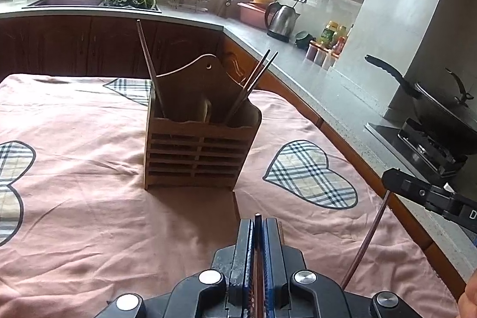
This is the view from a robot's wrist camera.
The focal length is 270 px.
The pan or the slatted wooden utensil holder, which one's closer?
The slatted wooden utensil holder.
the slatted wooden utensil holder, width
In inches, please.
5.8 in.
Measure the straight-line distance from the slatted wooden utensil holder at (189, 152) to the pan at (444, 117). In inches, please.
25.9 in.
